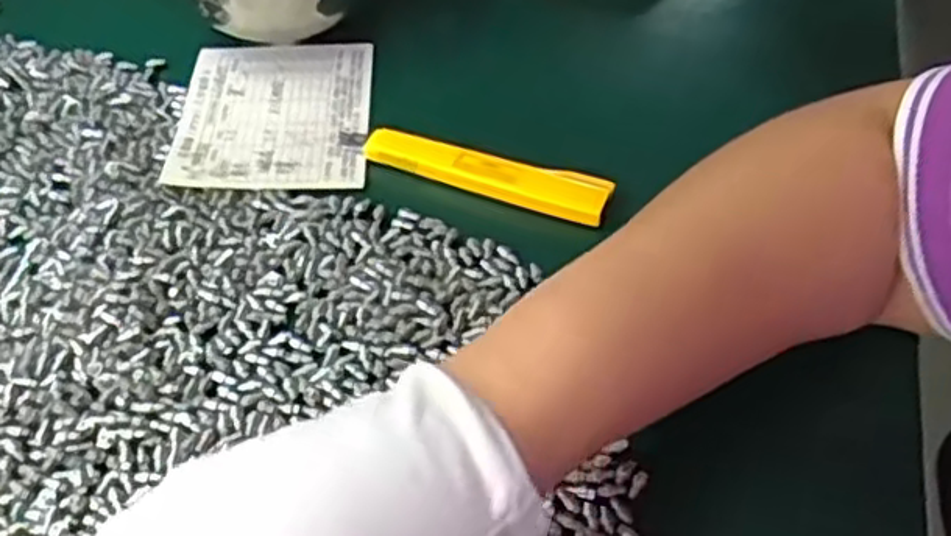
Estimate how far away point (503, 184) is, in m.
0.398
